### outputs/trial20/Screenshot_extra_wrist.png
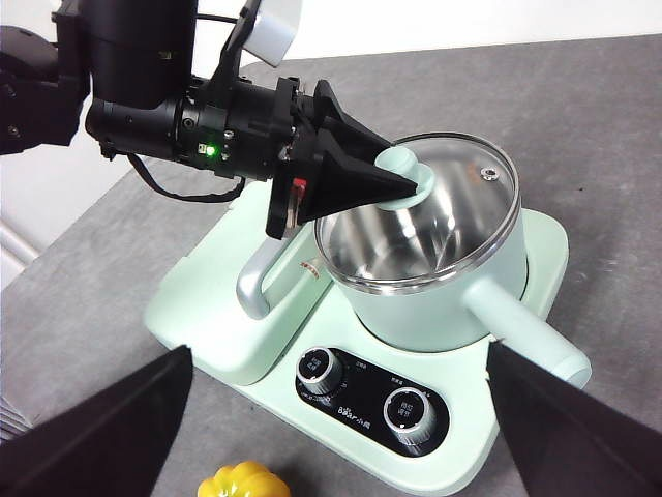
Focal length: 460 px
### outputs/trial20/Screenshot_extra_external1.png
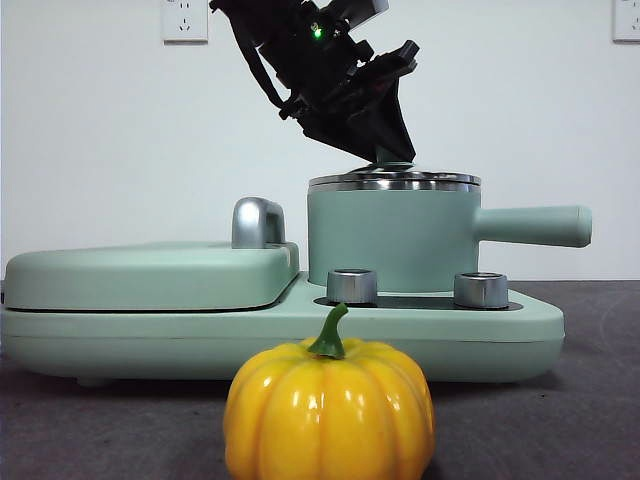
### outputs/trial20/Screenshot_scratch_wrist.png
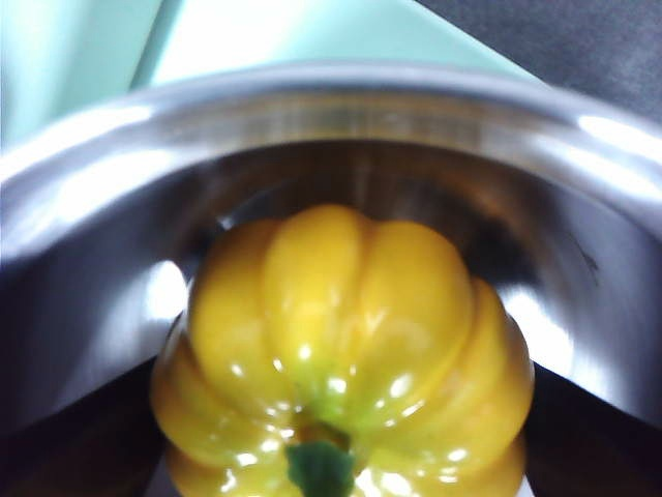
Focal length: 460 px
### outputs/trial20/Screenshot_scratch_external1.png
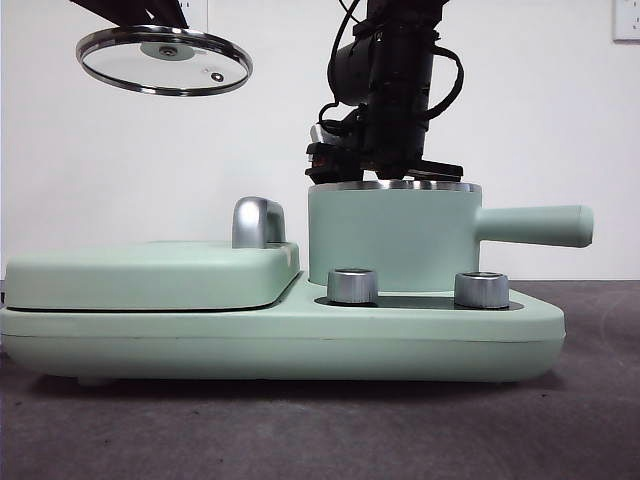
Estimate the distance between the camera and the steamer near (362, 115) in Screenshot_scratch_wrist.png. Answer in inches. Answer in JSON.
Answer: {"result_in": 4.0}
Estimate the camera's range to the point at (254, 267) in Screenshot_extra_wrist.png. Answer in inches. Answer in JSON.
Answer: {"result_in": 15.6}
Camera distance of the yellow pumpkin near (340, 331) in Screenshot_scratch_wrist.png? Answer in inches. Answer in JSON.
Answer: {"result_in": 3.0}
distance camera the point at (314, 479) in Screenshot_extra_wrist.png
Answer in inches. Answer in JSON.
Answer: {"result_in": 15.2}
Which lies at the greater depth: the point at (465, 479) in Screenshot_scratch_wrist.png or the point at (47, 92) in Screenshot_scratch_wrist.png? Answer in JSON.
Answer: {"result": "point at (47, 92) in Screenshot_scratch_wrist.png"}
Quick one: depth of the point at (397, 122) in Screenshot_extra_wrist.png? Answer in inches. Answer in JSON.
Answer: {"result_in": 26.8}
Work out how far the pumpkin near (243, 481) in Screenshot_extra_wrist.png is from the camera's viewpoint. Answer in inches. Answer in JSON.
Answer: {"result_in": 14.0}
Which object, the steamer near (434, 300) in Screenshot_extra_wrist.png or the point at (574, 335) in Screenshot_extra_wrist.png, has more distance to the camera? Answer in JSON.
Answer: {"result": "point at (574, 335) in Screenshot_extra_wrist.png"}
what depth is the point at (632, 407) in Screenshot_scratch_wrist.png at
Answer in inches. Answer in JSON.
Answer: {"result_in": 4.8}
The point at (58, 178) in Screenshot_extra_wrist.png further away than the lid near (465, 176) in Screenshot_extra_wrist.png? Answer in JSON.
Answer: {"result": true}
